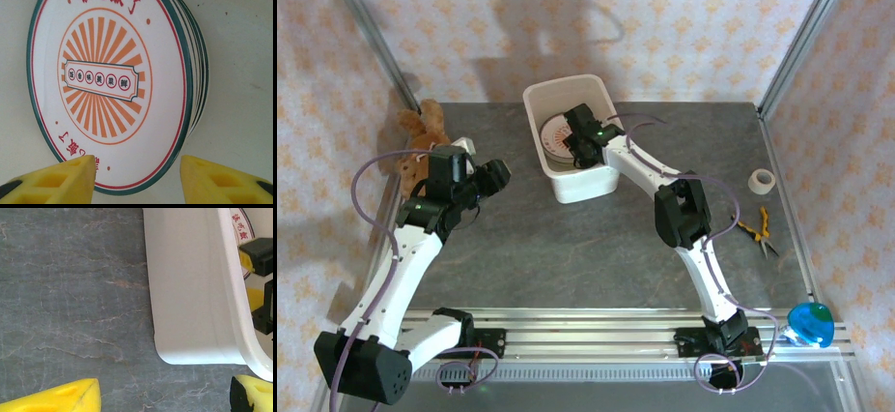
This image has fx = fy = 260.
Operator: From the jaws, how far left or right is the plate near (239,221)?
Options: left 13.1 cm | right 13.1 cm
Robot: right 13.1 cm
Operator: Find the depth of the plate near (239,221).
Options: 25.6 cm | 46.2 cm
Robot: 46.2 cm
